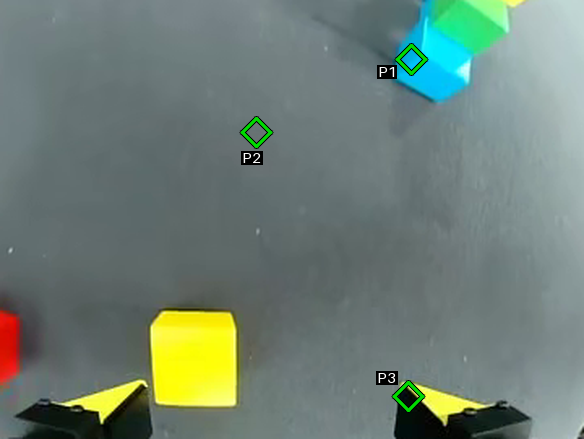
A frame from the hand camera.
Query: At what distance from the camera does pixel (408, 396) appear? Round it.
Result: approximately 9 centimetres
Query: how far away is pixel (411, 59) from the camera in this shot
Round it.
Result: approximately 15 centimetres
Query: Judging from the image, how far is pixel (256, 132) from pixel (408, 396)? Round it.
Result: approximately 12 centimetres
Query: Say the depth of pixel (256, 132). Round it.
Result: approximately 15 centimetres
